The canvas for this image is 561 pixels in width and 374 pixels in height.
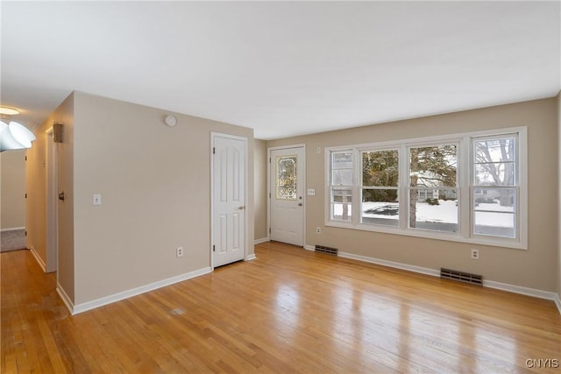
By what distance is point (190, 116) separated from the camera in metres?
3.71

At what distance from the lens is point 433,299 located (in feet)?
9.80

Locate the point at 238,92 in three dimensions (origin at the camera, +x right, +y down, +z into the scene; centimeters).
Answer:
(-44, -100, 277)

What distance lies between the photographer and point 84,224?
2766 millimetres

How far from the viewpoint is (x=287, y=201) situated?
18.2 ft

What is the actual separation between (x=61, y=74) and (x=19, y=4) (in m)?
1.04

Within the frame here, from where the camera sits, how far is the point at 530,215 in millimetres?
3070

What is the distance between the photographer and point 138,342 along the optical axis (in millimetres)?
2191

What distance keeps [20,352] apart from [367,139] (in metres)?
4.71

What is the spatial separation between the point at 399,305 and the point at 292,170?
3295mm

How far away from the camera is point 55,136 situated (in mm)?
3008

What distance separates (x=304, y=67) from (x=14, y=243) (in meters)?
6.94

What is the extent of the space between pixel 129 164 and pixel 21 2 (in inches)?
74.5

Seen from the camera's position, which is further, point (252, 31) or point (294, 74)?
point (294, 74)

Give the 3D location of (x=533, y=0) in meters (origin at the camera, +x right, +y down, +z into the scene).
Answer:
(1.35, -1.00, 1.40)

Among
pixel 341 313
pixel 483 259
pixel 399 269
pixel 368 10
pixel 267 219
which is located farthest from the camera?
pixel 267 219

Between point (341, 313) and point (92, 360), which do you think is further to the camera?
point (341, 313)

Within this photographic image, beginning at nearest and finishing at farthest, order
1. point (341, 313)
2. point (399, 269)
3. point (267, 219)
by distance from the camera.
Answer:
1. point (341, 313)
2. point (399, 269)
3. point (267, 219)

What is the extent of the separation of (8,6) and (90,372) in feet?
7.64

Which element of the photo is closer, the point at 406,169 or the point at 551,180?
the point at 551,180

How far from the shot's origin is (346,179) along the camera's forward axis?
4750 mm

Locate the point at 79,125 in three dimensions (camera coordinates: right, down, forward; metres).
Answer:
(-2.09, -0.64, 2.72)

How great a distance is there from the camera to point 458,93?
9.20 feet
